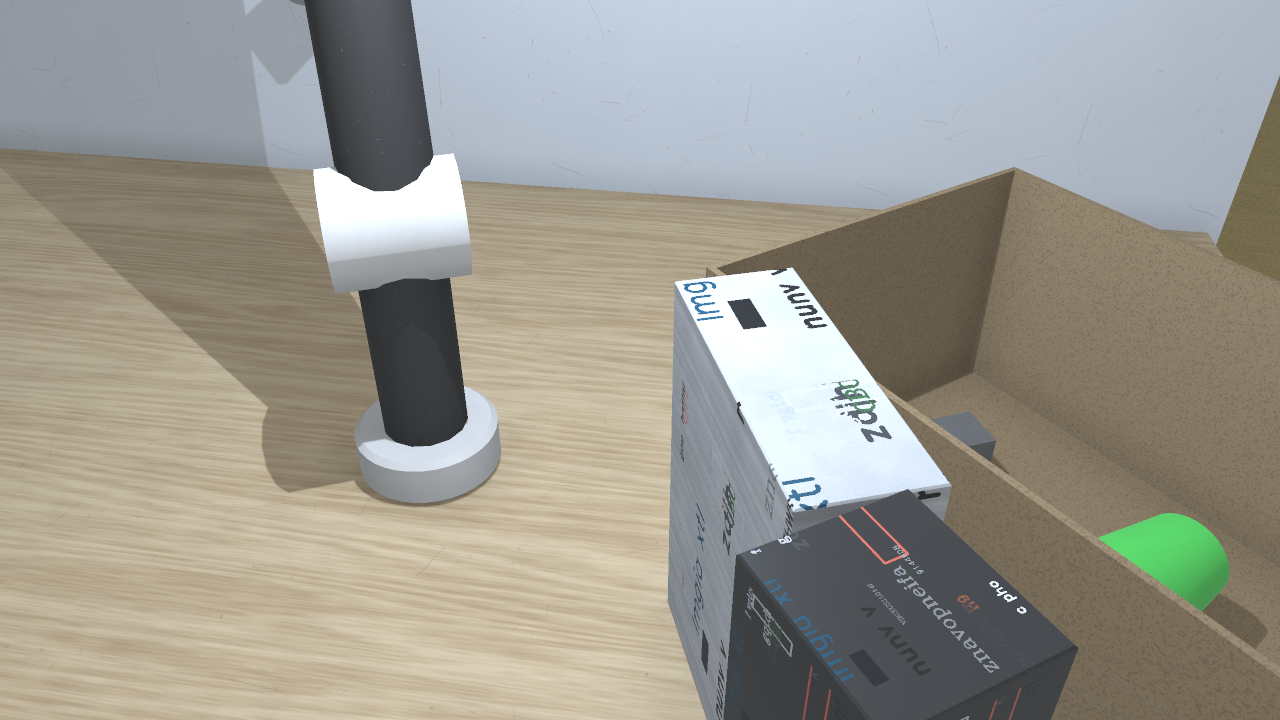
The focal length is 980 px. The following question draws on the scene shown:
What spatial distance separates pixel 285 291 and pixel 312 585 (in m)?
0.363

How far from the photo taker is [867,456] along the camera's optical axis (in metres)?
0.351

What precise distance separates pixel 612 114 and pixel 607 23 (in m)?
0.090

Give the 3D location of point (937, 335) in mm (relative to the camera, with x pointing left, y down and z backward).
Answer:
(-218, -18, -719)

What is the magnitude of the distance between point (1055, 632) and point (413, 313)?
1.354 ft

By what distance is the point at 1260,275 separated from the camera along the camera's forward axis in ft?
1.814

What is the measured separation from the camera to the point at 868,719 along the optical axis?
0.822 feet

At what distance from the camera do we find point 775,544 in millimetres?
300

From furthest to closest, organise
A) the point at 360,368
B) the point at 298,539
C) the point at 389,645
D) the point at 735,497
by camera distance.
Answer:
the point at 360,368
the point at 298,539
the point at 389,645
the point at 735,497

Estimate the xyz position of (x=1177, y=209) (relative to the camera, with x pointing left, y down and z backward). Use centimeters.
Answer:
(-52.1, -14.6, -95.3)

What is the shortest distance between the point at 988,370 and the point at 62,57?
996mm

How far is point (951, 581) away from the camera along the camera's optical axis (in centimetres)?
28.8

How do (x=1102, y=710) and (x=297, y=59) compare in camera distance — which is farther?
(x=297, y=59)

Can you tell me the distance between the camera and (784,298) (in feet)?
1.445

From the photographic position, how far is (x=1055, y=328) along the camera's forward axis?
683 millimetres

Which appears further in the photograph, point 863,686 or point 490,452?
point 490,452

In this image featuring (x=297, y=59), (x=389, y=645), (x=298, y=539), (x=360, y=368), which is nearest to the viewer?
(x=389, y=645)

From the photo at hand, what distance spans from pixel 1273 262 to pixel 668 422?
2394 mm

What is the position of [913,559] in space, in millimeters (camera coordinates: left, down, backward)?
(-82, 60, -295)

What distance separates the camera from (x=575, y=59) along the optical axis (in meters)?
0.966

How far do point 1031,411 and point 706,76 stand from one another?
1.473 feet

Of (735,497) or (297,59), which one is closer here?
(735,497)

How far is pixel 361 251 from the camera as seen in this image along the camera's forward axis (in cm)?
54.4
